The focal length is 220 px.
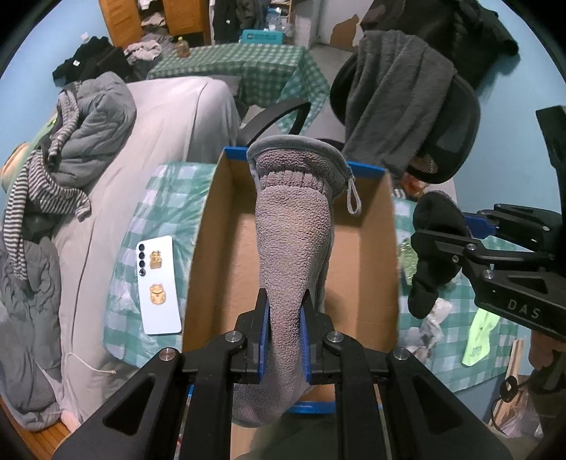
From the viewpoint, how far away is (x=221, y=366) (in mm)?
61

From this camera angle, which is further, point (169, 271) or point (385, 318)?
point (169, 271)

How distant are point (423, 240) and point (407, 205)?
300 millimetres

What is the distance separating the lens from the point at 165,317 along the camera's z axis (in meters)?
0.292

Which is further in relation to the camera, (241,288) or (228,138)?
(228,138)

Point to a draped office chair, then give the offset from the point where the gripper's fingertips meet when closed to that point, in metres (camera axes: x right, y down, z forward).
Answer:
[407, 106], offset (0.352, -0.406, 0.320)

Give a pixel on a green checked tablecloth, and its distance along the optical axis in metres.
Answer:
(152,226), 0.340 metres

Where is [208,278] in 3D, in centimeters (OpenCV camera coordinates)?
(-9.6, 5.1, 26.9)

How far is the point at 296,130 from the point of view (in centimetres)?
66.7

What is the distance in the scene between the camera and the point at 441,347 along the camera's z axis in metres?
0.292

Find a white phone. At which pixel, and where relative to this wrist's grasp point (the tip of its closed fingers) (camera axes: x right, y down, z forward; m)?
(159,285), offset (-0.197, 0.040, 0.176)

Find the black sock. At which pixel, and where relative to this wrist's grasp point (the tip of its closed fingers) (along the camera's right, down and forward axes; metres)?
(437, 213), offset (0.113, -0.053, -0.003)

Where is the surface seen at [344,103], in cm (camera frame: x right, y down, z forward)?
(19.6, -42.0, 56.1)

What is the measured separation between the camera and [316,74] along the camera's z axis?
1.329 m

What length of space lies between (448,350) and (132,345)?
22.92 inches

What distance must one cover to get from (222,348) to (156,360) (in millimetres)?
26

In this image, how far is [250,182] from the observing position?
1.094 ft

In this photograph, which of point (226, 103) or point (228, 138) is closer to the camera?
point (226, 103)

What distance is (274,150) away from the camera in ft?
0.398

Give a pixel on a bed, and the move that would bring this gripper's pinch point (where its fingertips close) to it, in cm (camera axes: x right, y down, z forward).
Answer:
(142, 142), offset (-58.5, -44.0, 57.4)

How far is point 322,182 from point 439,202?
0.299ft

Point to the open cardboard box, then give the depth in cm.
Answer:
(219, 255), 30.9 cm

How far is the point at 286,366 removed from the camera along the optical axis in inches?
4.00
